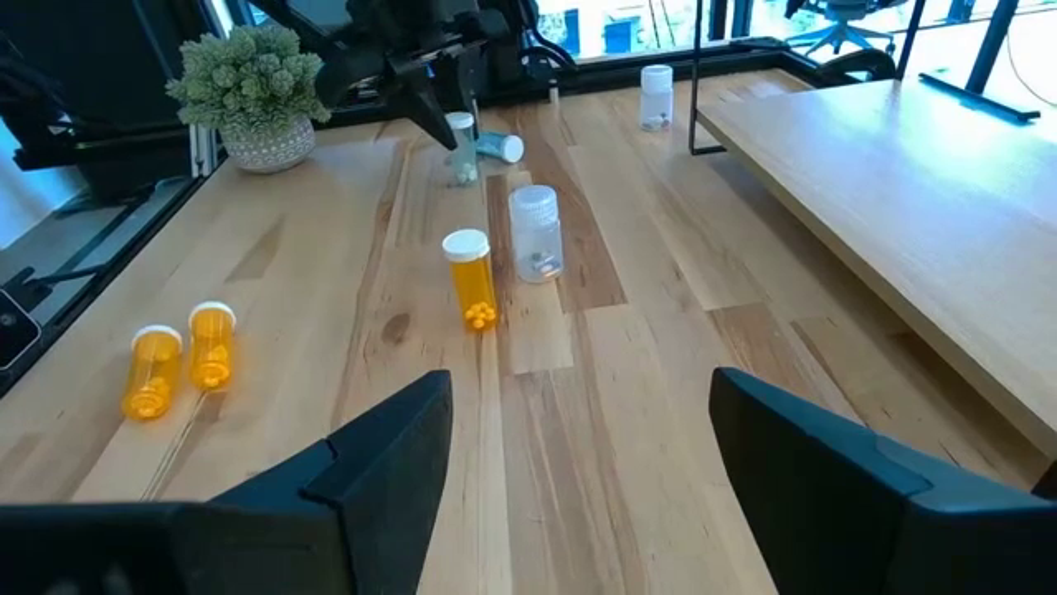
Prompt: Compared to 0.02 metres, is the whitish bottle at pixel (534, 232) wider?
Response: yes

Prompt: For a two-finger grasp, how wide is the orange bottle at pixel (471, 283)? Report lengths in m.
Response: 0.024

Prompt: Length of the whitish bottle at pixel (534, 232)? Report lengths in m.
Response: 0.067

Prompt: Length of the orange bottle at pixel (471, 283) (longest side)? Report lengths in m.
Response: 0.065

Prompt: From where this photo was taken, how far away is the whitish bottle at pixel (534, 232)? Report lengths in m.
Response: 0.354

